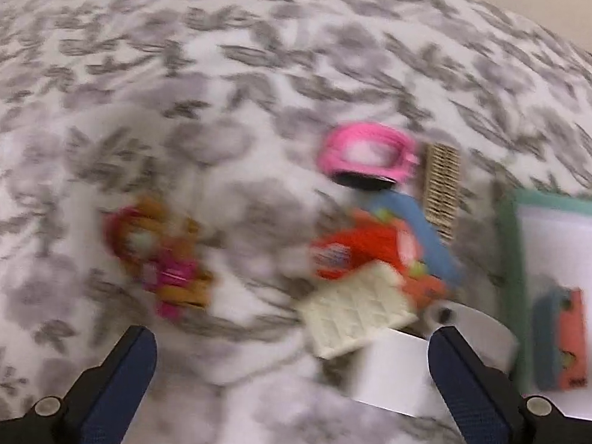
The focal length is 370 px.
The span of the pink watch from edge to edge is 6 centimeters.
